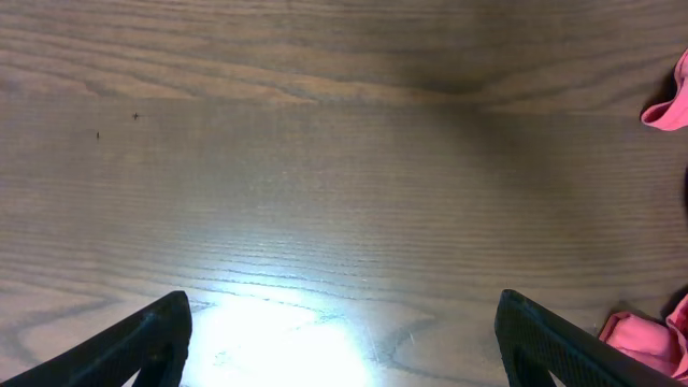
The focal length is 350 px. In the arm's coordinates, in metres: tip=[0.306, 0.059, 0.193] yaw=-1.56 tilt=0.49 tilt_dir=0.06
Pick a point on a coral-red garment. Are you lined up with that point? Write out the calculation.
Coral-red garment: pixel (664, 116)
Going straight down, the gripper lands at: (347, 248)
Error right in the image ~ 0.255 m
Error up in the image ~ 0.110 m
Image right, in the arm's axes = (cos(yaw), sin(yaw)) = (cos(-1.56), sin(-1.56)) = (0.011, -1.000)
Image up, in the arm's axes = (-sin(yaw), cos(yaw)) = (1.000, 0.011)
Move = error right * image right + error up * image up = 0.255 * (0.011, -1.000) + 0.110 * (1.000, 0.011) = (0.113, -0.254) m
Target = tip + move = (0.306, 0.059) + (0.113, -0.254) = (0.419, -0.195) m
Distance to move = sqrt(0.113**2 + (-0.254)**2) = 0.278 m
Lined up (within 0.02 m)? 0.278 >= 0.02, so no
